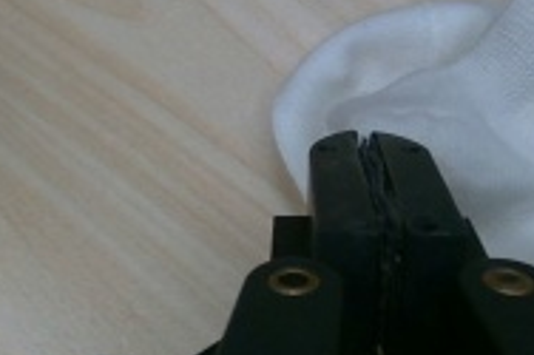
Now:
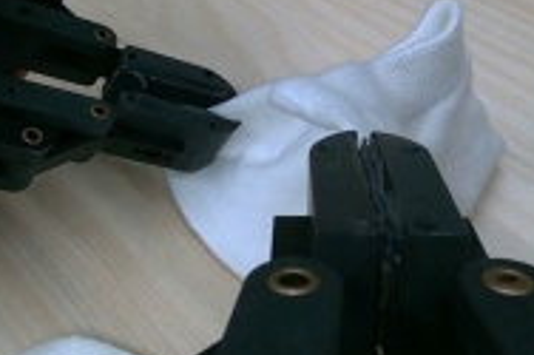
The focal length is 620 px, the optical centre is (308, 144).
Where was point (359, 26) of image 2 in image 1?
out of view
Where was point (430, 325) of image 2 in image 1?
on the gripper
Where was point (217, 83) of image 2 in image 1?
moved
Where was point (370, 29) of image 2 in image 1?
out of view
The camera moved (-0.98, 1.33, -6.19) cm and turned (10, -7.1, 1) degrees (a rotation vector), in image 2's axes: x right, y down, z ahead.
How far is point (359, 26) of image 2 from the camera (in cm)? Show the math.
Match in image 1: out of view, so can't triangulate
Depth by eye ≈ 23.8 cm
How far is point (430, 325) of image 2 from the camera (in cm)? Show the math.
Match in image 1: it moves with the camera, so can't triangulate
Depth by eye ≈ 7.4 cm
